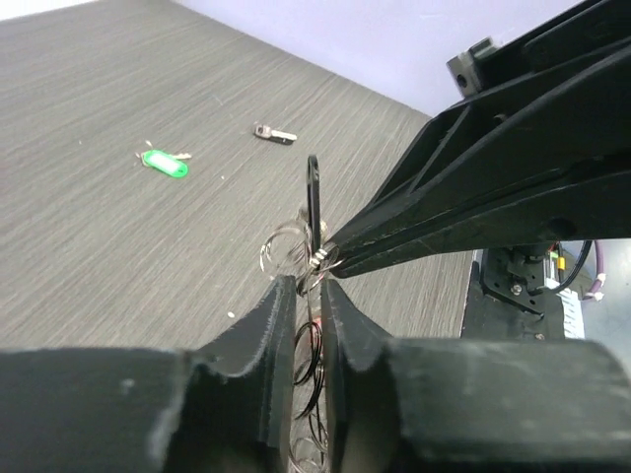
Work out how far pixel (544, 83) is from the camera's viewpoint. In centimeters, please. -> Around 11.3 cm.
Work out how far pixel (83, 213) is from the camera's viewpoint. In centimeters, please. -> Around 34.2 cm.
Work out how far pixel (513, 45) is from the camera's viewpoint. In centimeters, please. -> Around 13.7 cm.
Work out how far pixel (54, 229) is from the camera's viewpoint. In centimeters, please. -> Around 32.4 cm.
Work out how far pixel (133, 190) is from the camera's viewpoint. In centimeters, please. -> Around 37.6 cm.
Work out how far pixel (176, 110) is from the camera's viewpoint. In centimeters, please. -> Around 48.3 cm.
